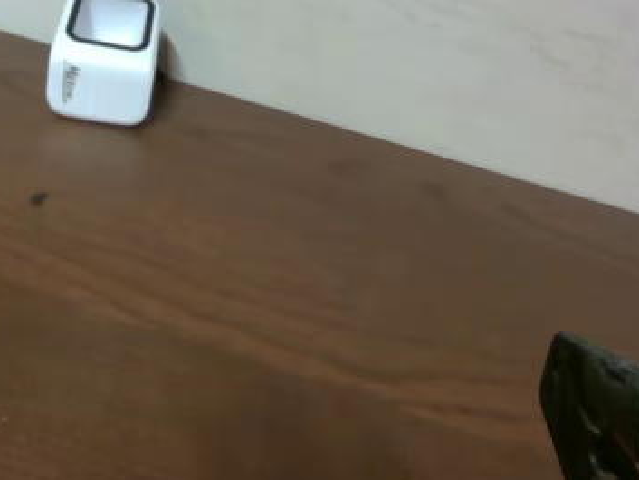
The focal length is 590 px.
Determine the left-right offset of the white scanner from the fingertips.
0.113 metres to the left.
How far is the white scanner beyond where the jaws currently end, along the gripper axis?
0.427 metres.
